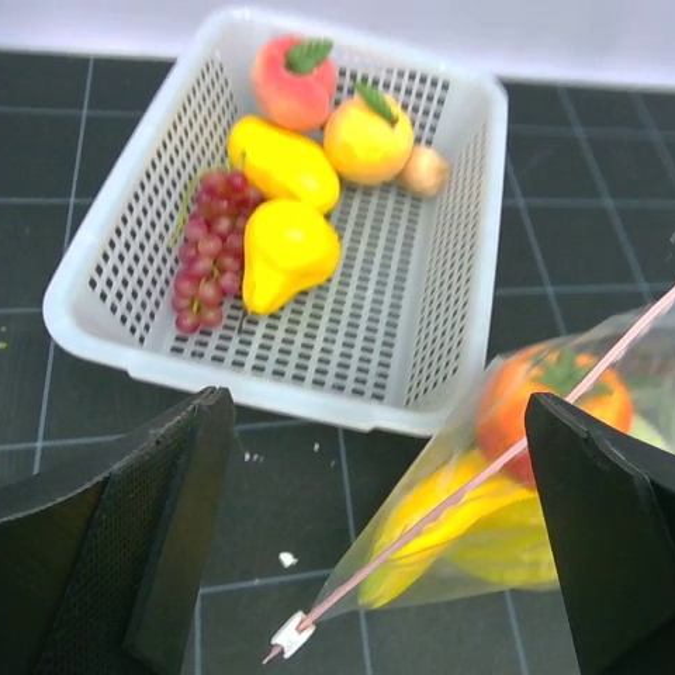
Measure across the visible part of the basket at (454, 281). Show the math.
Actual size ≈ 26.5 cm
Edge pixels: (111, 172), (495, 264)
Size in the image = √((495 - 111)² + (264 - 172)²) = 395 px
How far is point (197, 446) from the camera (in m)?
0.122
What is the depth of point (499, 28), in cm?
62.5
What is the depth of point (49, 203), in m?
0.463
